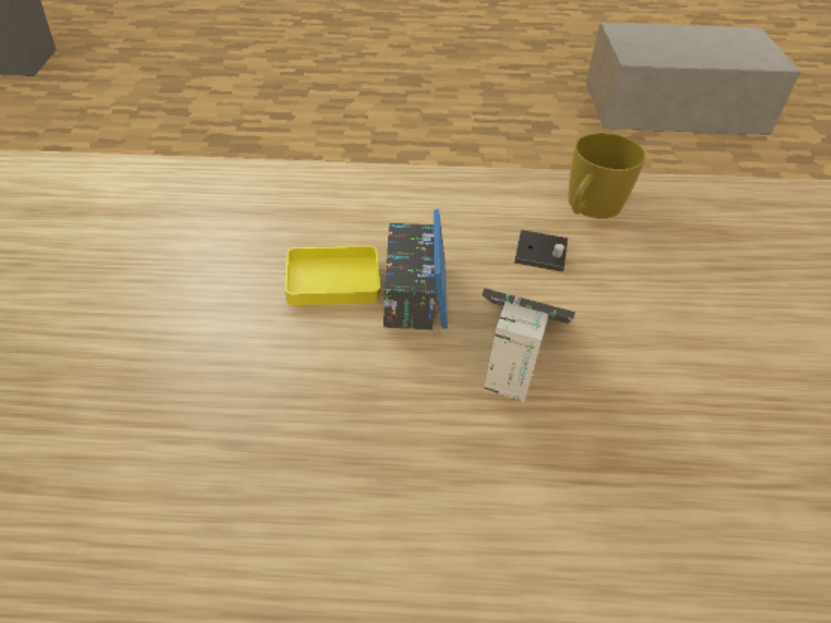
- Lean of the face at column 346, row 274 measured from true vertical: 90°
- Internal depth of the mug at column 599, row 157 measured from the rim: 0.08 m
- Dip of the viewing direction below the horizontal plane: 45°
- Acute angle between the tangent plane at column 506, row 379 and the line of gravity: 0°
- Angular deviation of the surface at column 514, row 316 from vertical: 90°
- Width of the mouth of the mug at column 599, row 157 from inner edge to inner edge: 0.09 m
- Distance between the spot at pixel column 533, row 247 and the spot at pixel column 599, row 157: 0.20 m
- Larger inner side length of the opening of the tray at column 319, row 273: 0.11 m
